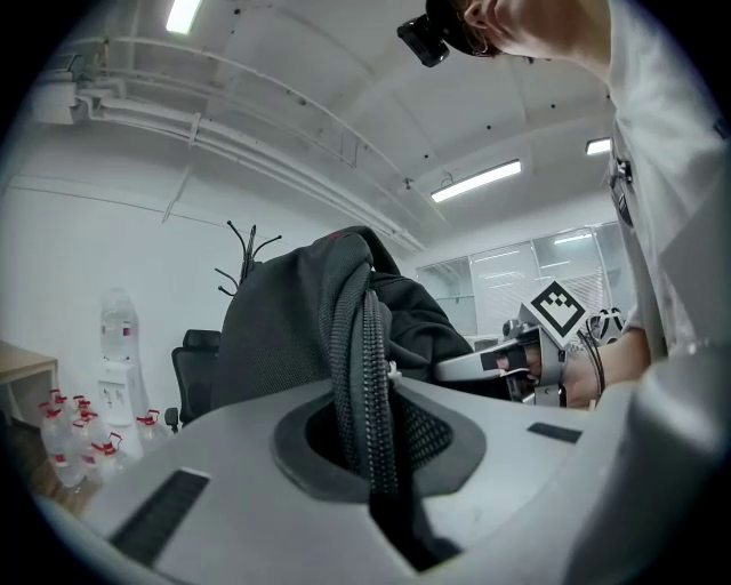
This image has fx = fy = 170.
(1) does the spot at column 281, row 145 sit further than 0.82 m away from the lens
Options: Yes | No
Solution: Yes
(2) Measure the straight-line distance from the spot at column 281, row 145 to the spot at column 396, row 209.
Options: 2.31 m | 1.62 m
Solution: 2.31 m
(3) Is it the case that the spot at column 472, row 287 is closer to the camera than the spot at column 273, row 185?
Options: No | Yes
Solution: No
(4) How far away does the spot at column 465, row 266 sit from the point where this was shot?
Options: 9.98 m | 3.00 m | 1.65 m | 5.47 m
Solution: 3.00 m
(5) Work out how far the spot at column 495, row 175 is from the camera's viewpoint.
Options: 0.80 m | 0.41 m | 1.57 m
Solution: 1.57 m
